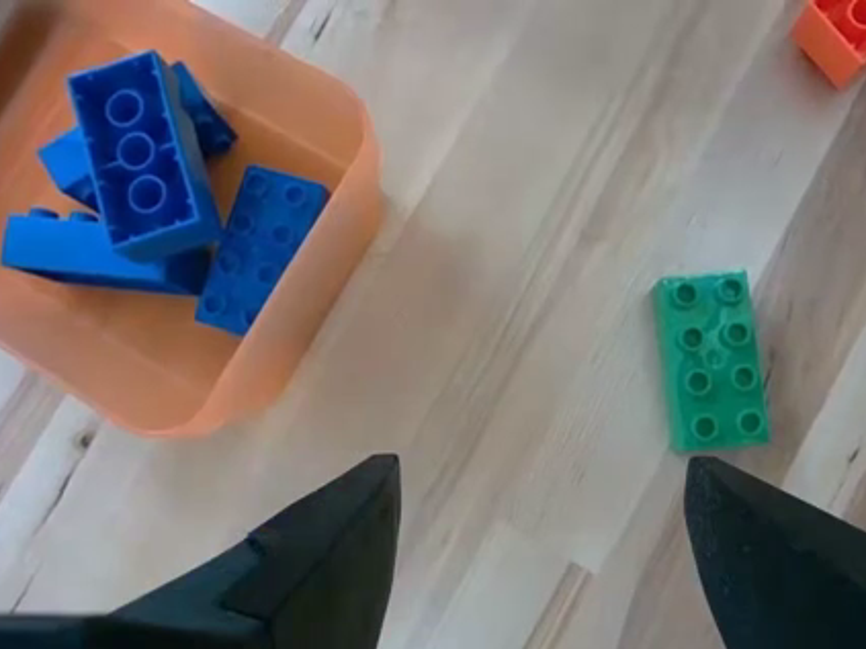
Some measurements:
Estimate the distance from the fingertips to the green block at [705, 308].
0.153 metres.
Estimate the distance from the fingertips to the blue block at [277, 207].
0.186 metres.
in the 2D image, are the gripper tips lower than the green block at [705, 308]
Yes.
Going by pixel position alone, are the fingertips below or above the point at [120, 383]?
Below.
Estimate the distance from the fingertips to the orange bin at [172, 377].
0.211 metres.
